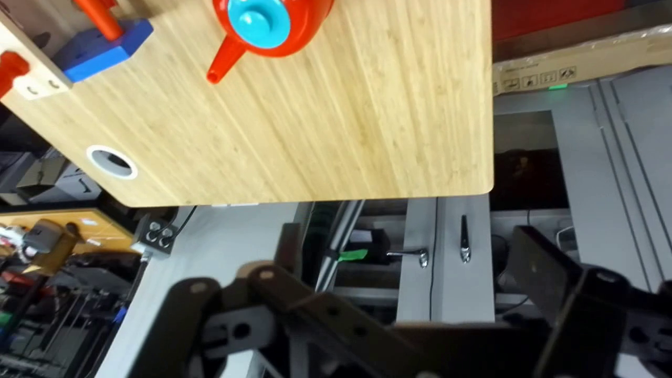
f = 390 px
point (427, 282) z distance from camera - 98.9 centimeters
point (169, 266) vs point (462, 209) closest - point (462, 209)
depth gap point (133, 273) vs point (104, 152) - 68.8 centimeters
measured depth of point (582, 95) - 118.8 centimeters
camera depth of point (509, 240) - 111.0 centimeters
